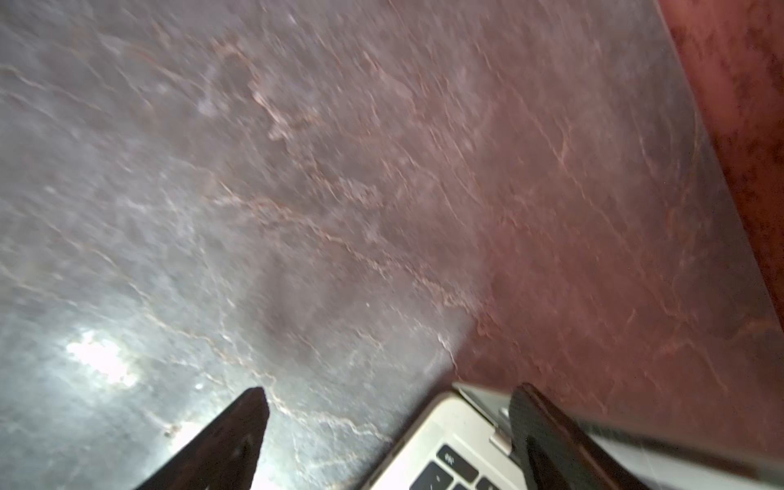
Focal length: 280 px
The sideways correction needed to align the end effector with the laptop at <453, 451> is 2.9 cm to the right.
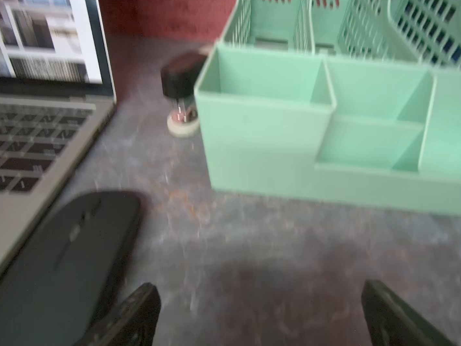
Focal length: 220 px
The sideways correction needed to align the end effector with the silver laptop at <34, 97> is 25.3 cm to the left.
